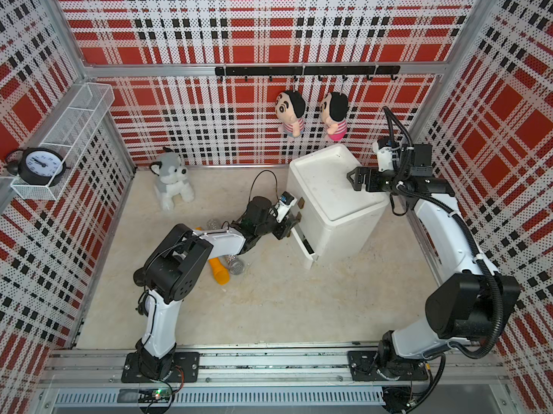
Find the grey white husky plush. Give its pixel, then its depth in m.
(170, 185), 1.027 m
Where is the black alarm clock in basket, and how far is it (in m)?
(40, 166), 0.649 m
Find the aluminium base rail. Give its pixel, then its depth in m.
(231, 377), 0.740 m
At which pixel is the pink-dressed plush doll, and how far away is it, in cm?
(333, 107), 93.7 cm
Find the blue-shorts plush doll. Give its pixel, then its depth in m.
(290, 106), 0.930 m
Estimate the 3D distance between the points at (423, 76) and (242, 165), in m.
0.759
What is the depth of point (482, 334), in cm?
45.4
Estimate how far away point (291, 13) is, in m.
0.803
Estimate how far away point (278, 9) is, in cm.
79.8
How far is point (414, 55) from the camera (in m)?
0.902
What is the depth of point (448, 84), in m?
0.935
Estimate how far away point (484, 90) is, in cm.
80.2
